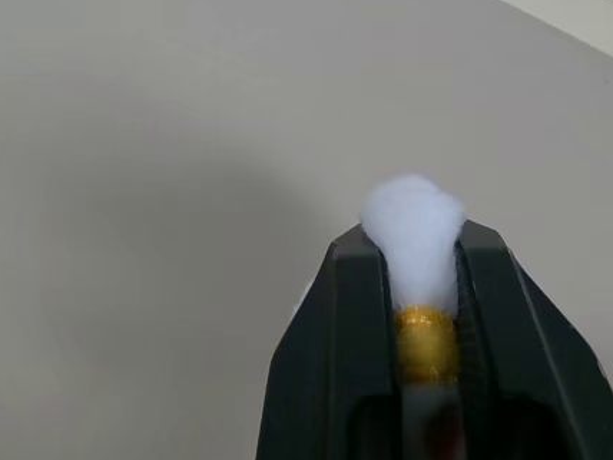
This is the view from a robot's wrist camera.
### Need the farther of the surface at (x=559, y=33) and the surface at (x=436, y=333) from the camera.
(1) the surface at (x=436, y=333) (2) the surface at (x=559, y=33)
2

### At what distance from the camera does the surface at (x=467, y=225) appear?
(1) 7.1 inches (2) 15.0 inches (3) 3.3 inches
3

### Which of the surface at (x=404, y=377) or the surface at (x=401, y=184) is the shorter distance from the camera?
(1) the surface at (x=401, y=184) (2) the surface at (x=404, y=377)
2

